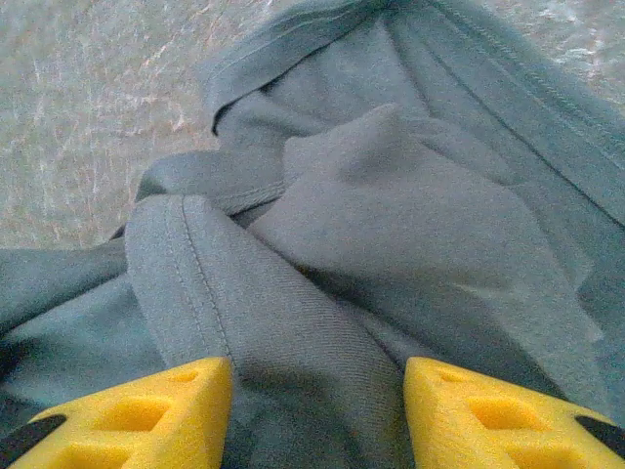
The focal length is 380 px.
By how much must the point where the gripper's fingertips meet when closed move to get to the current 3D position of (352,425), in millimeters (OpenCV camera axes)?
(8, 13, 1)

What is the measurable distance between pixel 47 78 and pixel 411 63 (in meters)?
0.293

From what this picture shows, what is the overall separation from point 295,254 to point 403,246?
0.031m

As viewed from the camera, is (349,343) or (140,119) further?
(140,119)

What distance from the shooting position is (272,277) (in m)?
0.105

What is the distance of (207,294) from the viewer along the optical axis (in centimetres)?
10.3

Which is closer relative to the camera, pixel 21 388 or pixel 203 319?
pixel 203 319

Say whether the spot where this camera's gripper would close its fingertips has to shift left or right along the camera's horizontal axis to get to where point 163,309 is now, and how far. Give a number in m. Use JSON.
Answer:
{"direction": "left", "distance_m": 0.043}

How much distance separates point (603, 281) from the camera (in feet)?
0.501

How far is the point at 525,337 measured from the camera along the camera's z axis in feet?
0.331

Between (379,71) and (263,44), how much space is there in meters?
0.058

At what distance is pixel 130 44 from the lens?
10.40 inches

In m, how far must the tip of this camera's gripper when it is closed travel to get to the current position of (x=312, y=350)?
0.006

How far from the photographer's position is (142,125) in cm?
26.1

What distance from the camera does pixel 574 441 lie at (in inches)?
2.28

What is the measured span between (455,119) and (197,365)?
0.152m

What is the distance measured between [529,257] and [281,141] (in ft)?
0.409

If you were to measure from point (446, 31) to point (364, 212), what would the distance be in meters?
0.113

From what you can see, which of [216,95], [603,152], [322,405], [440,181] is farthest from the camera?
[216,95]

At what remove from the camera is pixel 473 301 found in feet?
0.343

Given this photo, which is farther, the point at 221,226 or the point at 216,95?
the point at 216,95

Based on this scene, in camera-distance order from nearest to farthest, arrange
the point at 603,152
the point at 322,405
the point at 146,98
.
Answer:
the point at 322,405, the point at 603,152, the point at 146,98

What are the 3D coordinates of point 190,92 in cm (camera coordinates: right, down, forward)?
(-8.0, -8.8, 24.2)

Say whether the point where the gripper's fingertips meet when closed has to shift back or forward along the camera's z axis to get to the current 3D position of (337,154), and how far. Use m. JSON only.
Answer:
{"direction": "forward", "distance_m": 0.027}

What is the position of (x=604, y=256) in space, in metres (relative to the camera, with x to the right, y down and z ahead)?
(0.116, 0.010, 0.152)

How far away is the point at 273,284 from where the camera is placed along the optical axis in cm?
10.4

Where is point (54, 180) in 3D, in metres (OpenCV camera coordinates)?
(-0.212, -0.041, 0.305)
